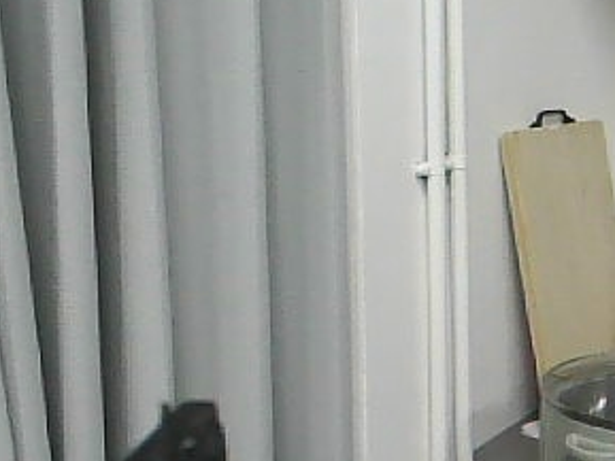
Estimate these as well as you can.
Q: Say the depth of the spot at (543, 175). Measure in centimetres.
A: Approximately 132.2cm.
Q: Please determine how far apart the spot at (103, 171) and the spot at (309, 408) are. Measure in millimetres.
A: The distance is about 328mm.
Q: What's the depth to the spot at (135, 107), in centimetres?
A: About 82.2cm from the camera.
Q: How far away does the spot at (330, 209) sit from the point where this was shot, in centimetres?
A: Maybe 101.0cm.
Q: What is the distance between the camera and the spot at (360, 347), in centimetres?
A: 106.8cm, roughly.
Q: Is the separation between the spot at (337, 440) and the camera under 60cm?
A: No.
